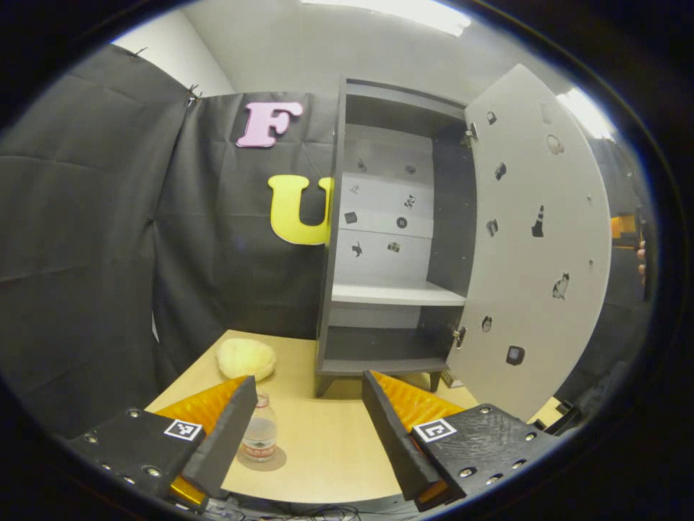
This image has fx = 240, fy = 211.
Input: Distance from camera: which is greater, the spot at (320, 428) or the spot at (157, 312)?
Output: The spot at (157, 312).
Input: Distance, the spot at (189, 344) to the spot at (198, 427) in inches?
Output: Approximately 41.6 inches.
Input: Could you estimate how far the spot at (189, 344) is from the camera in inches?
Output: Close to 31.9 inches.
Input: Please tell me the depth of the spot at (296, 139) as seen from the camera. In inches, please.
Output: It's about 36.5 inches away.
